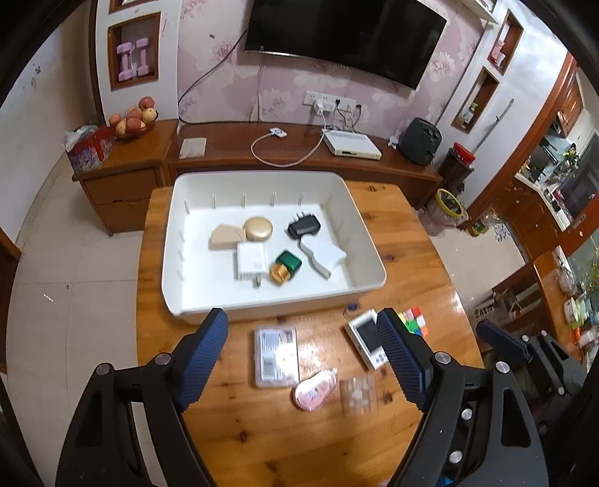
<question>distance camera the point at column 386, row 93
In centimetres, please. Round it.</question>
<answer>115 centimetres</answer>
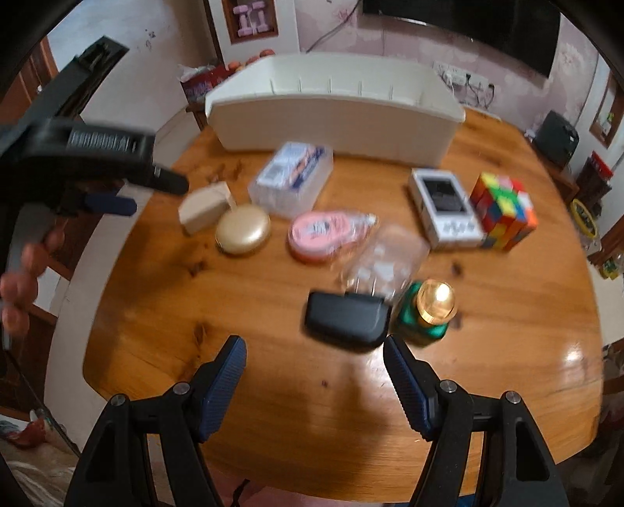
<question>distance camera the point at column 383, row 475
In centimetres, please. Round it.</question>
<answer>12 centimetres</answer>
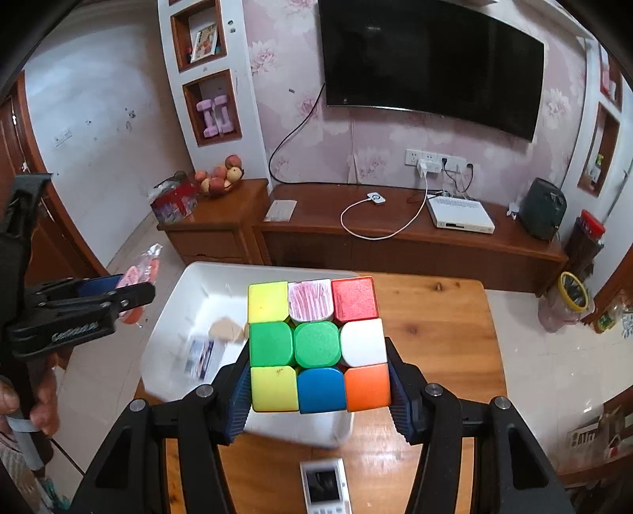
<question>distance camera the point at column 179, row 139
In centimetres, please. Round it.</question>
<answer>198 centimetres</answer>
